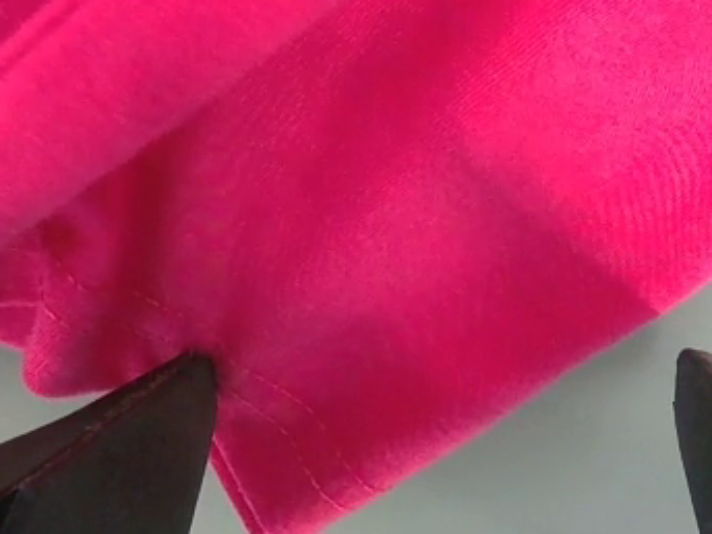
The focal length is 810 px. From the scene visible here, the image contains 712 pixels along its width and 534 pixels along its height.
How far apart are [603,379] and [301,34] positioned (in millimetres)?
93

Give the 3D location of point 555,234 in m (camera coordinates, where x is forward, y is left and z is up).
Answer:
(0.124, -0.031, 0.005)

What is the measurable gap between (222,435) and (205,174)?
0.05m

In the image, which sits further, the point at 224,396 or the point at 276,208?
the point at 224,396

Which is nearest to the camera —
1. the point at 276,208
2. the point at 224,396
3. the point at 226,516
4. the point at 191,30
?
the point at 191,30

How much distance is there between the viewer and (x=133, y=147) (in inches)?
4.36

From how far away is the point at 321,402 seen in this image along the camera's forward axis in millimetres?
144

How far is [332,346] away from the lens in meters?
0.14

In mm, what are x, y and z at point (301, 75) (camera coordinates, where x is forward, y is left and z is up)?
(112, 7, 26)

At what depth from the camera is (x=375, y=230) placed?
0.12 meters

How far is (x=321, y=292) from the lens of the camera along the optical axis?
131mm

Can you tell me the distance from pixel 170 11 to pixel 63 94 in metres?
0.02

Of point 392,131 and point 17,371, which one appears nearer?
point 392,131

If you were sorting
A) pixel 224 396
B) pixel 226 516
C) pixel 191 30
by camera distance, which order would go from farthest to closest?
pixel 226 516
pixel 224 396
pixel 191 30

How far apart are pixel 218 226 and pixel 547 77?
0.05m

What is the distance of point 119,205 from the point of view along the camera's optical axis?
123 millimetres

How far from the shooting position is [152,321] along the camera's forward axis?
0.446 feet

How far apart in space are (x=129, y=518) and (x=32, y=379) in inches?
1.46

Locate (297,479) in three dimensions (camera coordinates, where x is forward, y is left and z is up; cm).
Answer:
(15.0, 1.1, -3.9)

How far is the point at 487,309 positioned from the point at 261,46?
56 millimetres

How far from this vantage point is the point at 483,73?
10.7cm

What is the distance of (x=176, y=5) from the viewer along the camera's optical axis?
97 millimetres

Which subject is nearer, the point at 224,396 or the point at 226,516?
the point at 224,396
